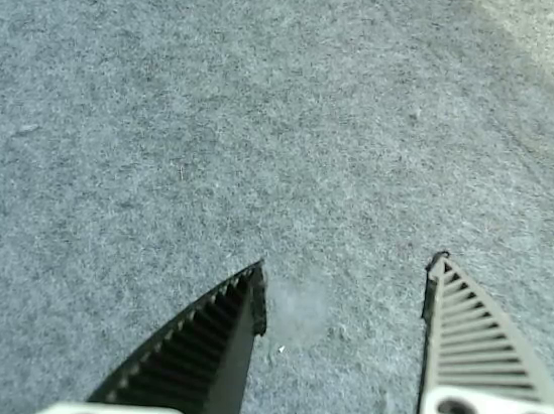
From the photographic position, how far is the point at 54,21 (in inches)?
9.64

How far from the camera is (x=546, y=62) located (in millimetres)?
243

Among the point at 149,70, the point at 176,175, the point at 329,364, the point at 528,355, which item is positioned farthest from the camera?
the point at 149,70

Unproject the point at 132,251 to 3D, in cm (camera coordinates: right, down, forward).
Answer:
(-6.2, 1.9, 19.9)

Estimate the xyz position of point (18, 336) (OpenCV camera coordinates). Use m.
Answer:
(-0.102, 0.052, 0.184)

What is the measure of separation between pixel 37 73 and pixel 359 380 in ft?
0.691

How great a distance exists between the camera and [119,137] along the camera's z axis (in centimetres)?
22.0

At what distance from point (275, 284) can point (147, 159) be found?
0.085 m

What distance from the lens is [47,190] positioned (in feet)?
0.685

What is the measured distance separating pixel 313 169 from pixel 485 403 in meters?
0.152

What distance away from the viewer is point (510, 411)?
0.235 feet

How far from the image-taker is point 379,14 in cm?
25.3

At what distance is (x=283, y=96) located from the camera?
0.231 m

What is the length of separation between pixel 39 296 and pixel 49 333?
0.65 inches

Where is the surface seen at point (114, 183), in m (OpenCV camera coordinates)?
(-0.074, -0.011, 0.211)

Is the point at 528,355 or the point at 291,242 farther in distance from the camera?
the point at 291,242

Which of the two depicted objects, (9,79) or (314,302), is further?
(9,79)

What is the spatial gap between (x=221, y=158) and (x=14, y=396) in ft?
0.416

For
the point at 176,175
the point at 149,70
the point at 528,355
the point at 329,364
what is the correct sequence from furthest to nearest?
the point at 149,70 → the point at 176,175 → the point at 329,364 → the point at 528,355

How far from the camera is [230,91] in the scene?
0.761 feet

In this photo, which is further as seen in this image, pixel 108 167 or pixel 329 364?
pixel 108 167

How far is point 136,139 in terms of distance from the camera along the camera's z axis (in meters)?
0.220

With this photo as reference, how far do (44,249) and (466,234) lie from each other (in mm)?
185
